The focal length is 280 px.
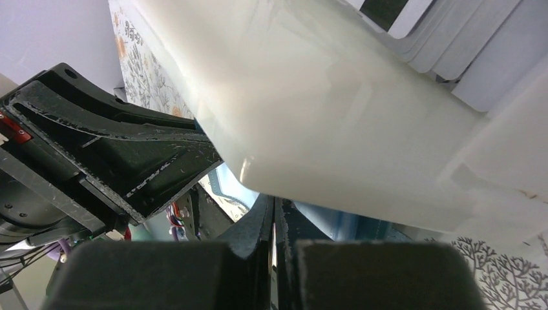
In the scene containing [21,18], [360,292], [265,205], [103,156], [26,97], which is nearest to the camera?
[360,292]

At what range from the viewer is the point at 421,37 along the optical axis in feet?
0.28

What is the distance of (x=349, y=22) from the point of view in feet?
0.36

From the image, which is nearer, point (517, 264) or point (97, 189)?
point (517, 264)

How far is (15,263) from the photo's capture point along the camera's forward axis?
574mm

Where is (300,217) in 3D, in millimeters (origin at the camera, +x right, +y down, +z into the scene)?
(8, 21, 97)

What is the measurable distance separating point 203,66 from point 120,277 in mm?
44

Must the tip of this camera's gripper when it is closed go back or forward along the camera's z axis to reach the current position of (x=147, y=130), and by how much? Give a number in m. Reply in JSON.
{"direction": "forward", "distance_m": 0.021}

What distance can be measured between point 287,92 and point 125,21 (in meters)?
0.41

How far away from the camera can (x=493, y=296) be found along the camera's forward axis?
9.7 centimetres

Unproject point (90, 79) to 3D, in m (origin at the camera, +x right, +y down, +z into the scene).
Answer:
(-0.366, -0.155, 0.545)

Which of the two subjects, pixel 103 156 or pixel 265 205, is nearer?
pixel 265 205

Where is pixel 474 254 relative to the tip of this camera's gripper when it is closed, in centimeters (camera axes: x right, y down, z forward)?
(7.2, 1.6, -5.1)

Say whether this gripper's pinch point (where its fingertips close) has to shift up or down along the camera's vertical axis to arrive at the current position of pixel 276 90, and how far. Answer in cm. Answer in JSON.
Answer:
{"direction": "up", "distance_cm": 3.3}

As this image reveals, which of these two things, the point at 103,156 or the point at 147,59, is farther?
the point at 147,59

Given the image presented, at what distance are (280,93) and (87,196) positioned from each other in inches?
6.30

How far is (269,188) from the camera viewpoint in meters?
0.05

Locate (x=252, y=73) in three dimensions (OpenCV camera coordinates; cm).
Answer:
(-0.6, -1.9, 6.4)

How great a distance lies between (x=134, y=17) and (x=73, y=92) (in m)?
0.13

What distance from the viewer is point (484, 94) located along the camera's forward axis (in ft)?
0.28

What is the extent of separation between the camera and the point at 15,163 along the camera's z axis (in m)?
0.14

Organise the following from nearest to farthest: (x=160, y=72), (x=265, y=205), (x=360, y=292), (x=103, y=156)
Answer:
1. (x=360, y=292)
2. (x=265, y=205)
3. (x=103, y=156)
4. (x=160, y=72)

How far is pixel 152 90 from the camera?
360 mm

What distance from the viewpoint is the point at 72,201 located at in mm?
159

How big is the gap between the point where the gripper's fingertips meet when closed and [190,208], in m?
0.21

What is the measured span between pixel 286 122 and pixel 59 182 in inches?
6.35

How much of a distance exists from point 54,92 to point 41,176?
2.11 inches
